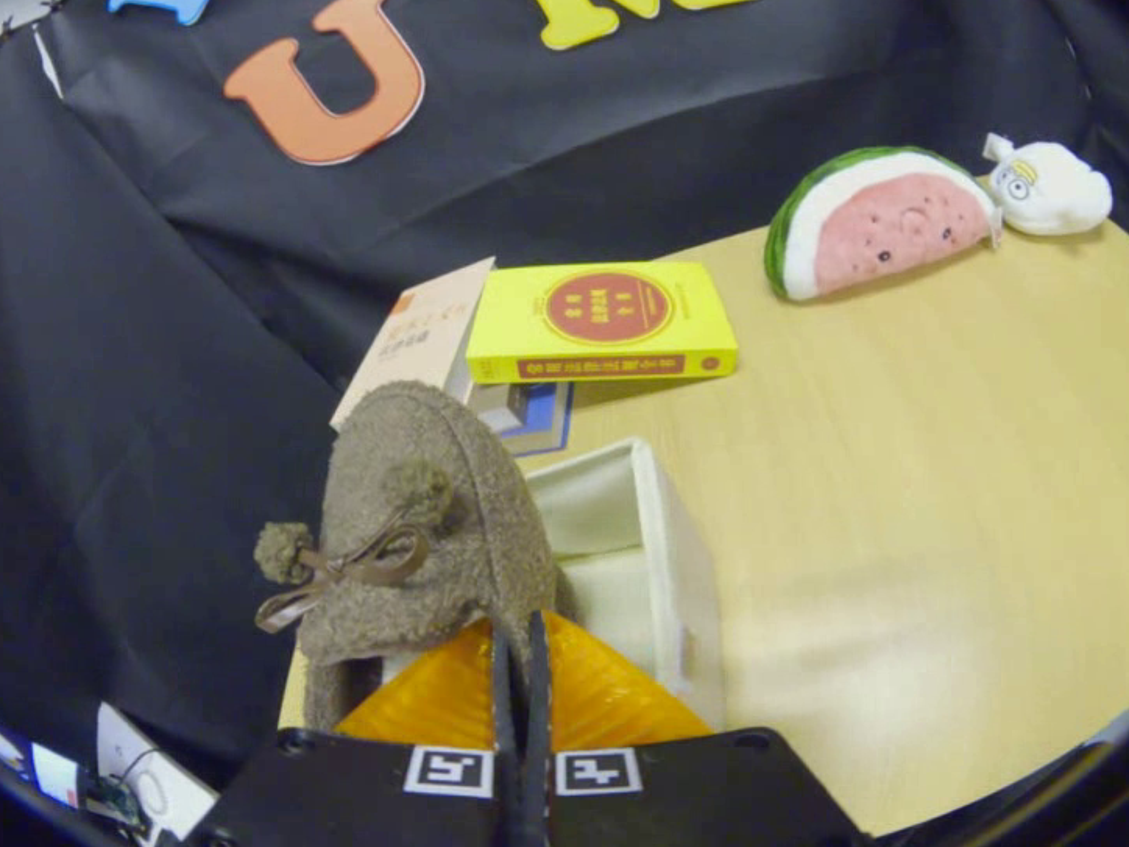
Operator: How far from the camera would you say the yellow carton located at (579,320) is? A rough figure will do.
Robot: 0.50 metres
